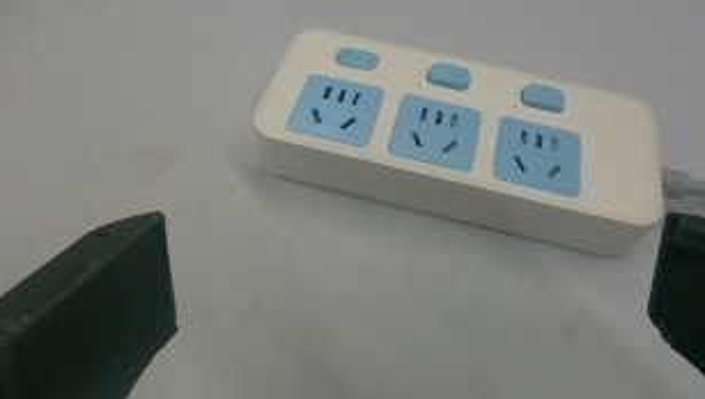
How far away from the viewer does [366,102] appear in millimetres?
209

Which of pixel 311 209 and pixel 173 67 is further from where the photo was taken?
pixel 173 67

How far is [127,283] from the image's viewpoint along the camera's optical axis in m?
0.078

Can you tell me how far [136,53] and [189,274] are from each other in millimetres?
133

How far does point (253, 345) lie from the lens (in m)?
0.183

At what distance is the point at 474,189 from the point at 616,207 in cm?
5.4

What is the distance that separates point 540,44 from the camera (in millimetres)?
276

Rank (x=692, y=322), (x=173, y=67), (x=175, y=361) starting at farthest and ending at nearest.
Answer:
1. (x=173, y=67)
2. (x=175, y=361)
3. (x=692, y=322)

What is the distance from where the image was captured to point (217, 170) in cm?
22.4

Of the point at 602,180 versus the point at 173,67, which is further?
the point at 173,67

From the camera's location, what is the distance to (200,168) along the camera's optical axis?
224 mm

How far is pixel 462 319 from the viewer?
0.621 feet

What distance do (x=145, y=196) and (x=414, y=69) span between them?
128 millimetres

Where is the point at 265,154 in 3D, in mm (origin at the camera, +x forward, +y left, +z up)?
(209, 36, 19)

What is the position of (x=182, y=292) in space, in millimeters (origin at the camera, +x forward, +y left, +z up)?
(193, 65, -36)

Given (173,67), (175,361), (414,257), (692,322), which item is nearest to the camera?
(692,322)

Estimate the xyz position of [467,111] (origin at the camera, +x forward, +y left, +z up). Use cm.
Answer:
(20.7, -4.8, 3.7)

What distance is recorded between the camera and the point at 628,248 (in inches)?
7.68

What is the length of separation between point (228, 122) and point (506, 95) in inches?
5.04

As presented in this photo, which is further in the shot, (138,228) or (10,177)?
(10,177)

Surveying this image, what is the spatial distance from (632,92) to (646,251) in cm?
9.6

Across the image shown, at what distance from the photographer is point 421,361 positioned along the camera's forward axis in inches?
7.11

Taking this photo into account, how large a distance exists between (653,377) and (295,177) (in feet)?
0.521
